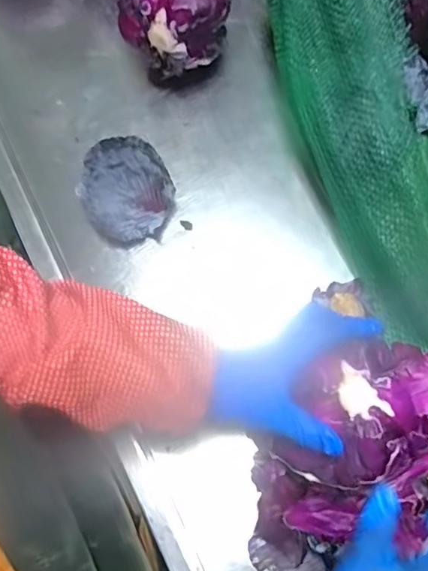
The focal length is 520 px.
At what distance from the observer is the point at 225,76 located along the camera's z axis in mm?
640

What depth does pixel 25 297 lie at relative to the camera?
0.355 meters

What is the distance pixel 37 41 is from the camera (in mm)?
692

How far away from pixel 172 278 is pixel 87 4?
1.256 feet

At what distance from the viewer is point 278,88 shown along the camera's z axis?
630 millimetres

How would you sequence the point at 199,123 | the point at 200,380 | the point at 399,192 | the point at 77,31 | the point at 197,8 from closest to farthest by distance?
1. the point at 200,380
2. the point at 399,192
3. the point at 197,8
4. the point at 199,123
5. the point at 77,31

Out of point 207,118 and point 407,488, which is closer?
point 407,488

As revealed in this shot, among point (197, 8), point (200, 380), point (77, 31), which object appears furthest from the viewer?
point (77, 31)

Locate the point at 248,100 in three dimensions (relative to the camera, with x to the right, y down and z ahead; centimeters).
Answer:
(4.2, -21.0, 62.7)

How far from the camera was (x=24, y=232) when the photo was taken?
54.9cm

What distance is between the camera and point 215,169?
23.82 inches

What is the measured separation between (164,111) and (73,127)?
0.347 feet

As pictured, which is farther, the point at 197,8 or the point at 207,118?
the point at 207,118

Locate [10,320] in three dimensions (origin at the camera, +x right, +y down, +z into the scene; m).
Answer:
(-0.131, 0.024, 0.344)

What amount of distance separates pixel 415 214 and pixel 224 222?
199 millimetres

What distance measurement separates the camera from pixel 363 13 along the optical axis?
1.683ft

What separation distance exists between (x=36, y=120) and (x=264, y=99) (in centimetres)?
26.4

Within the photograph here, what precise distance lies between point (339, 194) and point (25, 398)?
1.156ft

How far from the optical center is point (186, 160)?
608 mm

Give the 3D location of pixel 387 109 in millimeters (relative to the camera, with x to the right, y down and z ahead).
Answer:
(162, -161, 498)

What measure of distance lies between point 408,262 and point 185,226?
0.772ft

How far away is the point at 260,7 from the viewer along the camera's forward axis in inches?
26.55

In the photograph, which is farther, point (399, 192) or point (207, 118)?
point (207, 118)
